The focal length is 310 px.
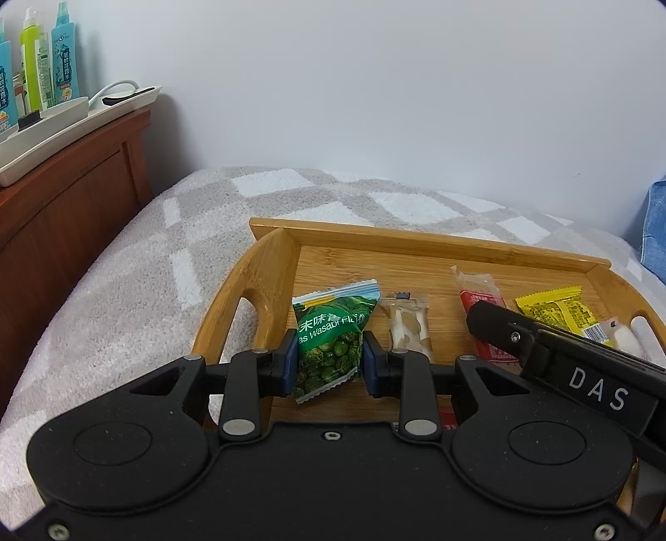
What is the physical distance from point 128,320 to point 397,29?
428mm

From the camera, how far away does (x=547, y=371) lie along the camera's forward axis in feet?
0.260

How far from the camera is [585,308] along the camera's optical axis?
7.18 inches

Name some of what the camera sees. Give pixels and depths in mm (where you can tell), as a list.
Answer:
- wooden bedside cabinet (62, 199)
- bamboo tray (416, 241): 238 mm
- green wasabi pea packet (328, 341): 134 mm
- clear-wrapped beige snack (406, 328)

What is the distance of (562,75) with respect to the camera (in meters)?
0.296

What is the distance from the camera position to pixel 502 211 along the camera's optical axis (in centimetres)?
38.9

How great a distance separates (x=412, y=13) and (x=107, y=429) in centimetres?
45.4

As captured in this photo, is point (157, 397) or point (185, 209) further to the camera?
point (185, 209)

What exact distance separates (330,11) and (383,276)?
1.117 ft

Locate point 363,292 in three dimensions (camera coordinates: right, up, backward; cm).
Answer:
(1.6, -1.6, -16.2)

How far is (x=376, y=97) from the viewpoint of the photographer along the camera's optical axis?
14.60 inches

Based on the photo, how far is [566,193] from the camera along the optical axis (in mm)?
413

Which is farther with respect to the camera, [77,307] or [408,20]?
[408,20]

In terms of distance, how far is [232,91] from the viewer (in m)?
0.377

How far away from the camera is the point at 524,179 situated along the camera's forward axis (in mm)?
414

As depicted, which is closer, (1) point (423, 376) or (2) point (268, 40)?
(1) point (423, 376)

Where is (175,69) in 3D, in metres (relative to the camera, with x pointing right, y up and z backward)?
(-0.232, 0.287, -0.352)

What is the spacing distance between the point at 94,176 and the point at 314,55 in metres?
0.308
